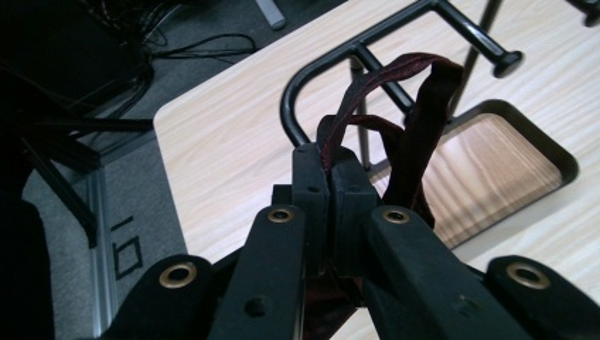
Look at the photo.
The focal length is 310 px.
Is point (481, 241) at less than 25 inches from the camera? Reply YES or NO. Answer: YES
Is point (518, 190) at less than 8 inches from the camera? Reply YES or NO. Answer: NO
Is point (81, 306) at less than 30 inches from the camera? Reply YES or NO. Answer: NO
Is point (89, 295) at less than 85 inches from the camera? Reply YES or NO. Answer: YES
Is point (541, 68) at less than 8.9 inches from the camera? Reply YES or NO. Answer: NO
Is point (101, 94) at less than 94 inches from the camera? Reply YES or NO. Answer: YES
